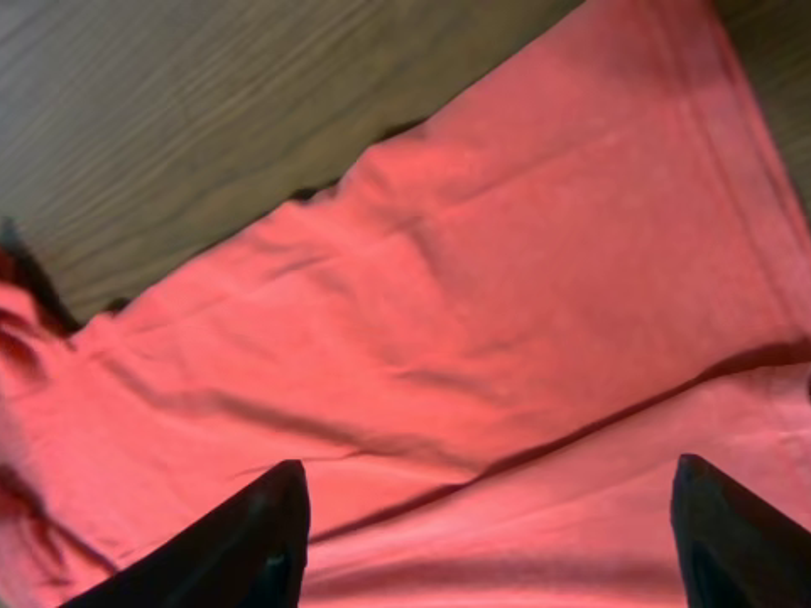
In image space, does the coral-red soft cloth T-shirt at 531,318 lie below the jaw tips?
No.

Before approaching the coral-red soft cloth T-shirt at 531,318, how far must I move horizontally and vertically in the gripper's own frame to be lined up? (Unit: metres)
It's 0.018 m to the right and 0.032 m down in the gripper's frame.

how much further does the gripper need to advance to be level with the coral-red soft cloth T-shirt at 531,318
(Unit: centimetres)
13.7 cm along the approach axis.

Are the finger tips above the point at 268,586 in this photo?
Yes.

